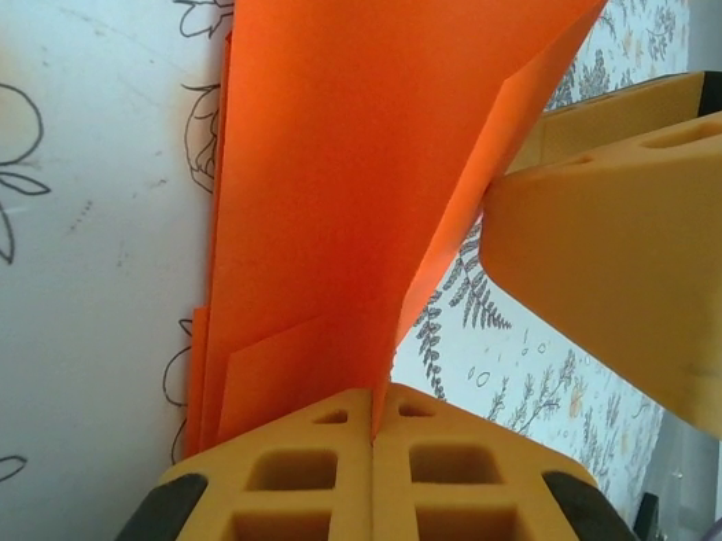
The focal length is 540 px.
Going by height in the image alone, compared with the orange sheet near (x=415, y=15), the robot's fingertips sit lower.
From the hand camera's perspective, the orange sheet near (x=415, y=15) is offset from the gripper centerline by 0.06 meters up.
